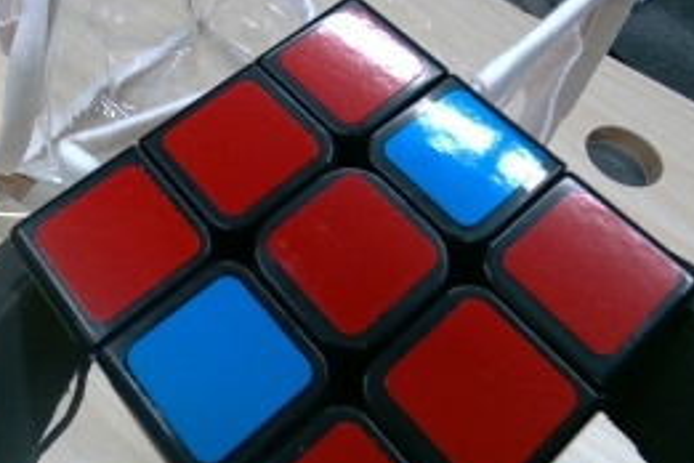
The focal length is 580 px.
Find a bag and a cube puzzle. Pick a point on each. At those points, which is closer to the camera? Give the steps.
Bag: pixel (136, 11), depth ~ 41.4 cm
Cube puzzle: pixel (362, 299), depth ~ 5.5 cm
Comparison: 5.5 < 41.4
Answer: cube puzzle
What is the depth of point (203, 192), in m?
0.060
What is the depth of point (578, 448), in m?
0.273
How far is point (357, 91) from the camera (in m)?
0.064
